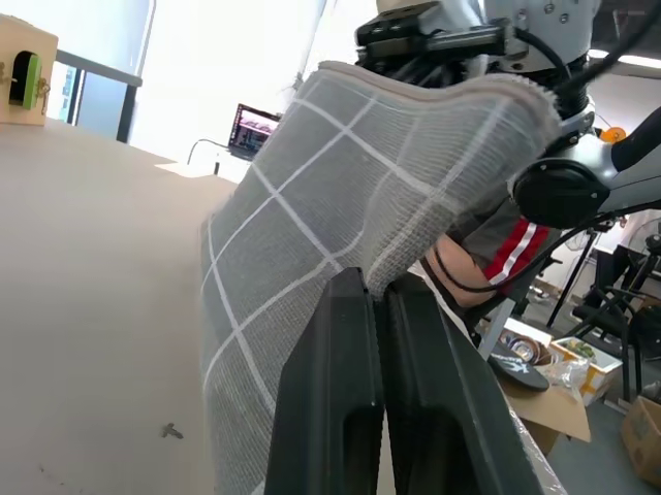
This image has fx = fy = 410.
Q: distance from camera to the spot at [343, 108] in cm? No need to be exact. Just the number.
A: 16
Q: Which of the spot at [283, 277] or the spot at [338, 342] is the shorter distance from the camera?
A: spot at [338, 342]
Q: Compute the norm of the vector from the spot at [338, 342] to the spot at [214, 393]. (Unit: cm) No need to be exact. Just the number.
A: 9
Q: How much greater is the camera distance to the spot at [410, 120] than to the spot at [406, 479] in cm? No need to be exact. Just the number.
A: 5
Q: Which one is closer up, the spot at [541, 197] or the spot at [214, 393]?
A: spot at [214, 393]
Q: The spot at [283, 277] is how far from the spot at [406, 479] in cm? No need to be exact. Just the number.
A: 8
